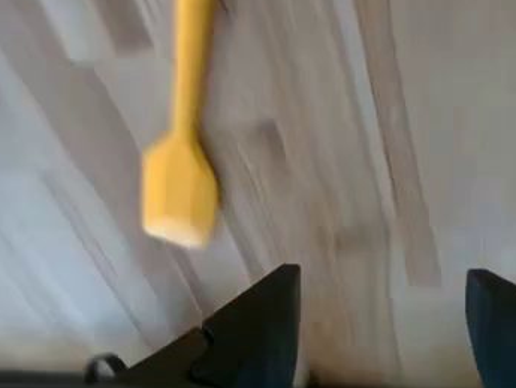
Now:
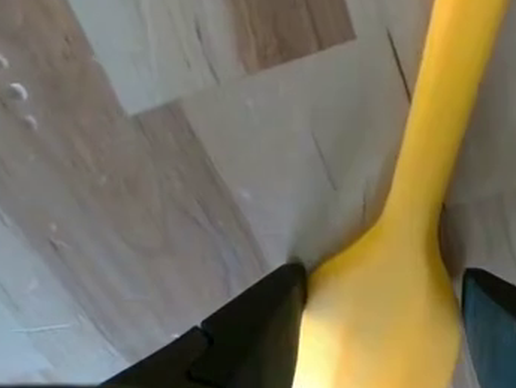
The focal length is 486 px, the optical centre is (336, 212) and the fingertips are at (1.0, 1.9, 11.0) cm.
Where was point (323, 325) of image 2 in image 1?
[159, 172]
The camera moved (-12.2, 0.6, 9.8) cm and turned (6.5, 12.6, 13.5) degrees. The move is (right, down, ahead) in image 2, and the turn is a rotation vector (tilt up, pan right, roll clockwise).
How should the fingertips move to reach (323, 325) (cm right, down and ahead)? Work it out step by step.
Match in image 1: (159, 172)
Lens distortion: small
Corrected for the turn = (159, 172) rotated by (-6.5, -12.6, -13.5) degrees = (27, 287)
Parallax in x = 27 - 323 = -296 px
Pixels from centre = 27 - 336 = -309 px
Depth = (focal length · move right - pixels from centre · move ahead) / parallax = (486 · (-12.2) - (-309) · 9.8) / (-296) = (-5929.2 - (-3028.2)) / (-296) = -2901 / (-296) = 9.8 cm
Right of the camera = (x - centre x) · depth / focal length = (323 - 336) · 9.8 / 486 = -0.3 cm
Down from the camera = (y - centre y) · depth / focal length = (325 - 212) · 9.8 / 486 = 2.3 cm
From the fingertips = (right, down, depth) - fingertips = (-0.3, 2.3, 9.8) - (1.0, 1.9, 11.0) = (-1.3, 0.4, -1.2) cm
Would the fingertips close on that exact spot? yes
